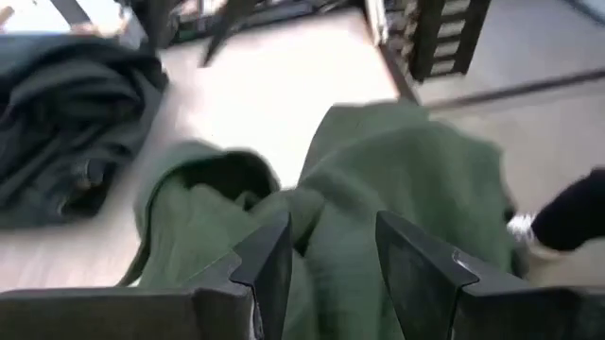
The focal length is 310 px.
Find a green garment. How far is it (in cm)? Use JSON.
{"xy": [391, 161], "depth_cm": 25.4}
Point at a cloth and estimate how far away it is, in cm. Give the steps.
Position in the image: (82, 85)
Opposite edges: (83, 36), (83, 216)
Span in pixels = 216 - 36 = 180 px
Actual span ≈ 19.1 cm
Distance from the camera = focal length · actual span / span in pixels = 310 · 19.1 / 180 = 32.9 cm
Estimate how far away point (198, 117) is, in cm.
43.9
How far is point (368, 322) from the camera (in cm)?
17.3
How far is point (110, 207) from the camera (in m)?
0.352
